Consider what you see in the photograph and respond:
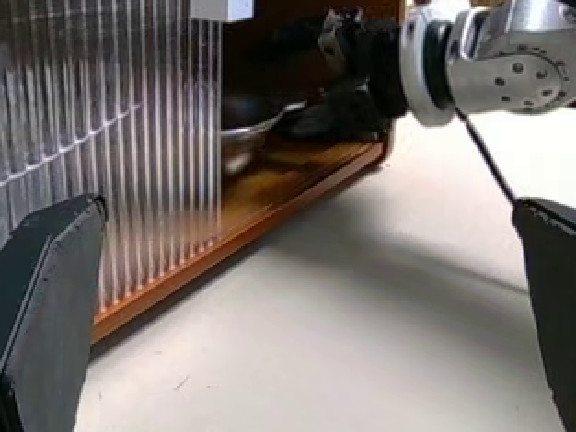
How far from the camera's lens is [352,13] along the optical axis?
45.0 cm

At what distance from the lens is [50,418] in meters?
0.080

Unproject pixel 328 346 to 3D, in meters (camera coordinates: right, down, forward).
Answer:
(0.018, 0.059, 0.335)

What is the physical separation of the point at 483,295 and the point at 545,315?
286 mm

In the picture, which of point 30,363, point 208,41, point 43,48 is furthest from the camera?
point 208,41

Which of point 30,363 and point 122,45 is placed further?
point 122,45

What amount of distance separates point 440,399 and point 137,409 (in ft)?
0.408

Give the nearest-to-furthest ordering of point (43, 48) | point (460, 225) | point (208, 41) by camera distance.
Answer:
point (43, 48)
point (208, 41)
point (460, 225)

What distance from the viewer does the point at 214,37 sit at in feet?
1.106

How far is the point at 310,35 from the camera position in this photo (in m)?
0.473

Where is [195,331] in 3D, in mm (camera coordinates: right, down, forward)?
(-43, 53, 337)

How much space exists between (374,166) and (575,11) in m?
0.216

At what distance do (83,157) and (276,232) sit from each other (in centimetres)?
17.4

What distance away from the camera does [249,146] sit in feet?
1.569

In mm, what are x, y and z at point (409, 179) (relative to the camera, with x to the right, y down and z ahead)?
(87, -27, 524)

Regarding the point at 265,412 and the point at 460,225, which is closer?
the point at 265,412

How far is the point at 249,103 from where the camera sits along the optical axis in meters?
0.498

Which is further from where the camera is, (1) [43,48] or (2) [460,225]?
(2) [460,225]

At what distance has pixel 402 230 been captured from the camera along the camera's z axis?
17.62 inches

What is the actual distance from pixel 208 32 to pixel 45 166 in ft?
0.348

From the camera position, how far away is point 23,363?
7.2 centimetres

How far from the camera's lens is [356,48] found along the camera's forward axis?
44.0 centimetres

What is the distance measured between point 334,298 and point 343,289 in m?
0.011
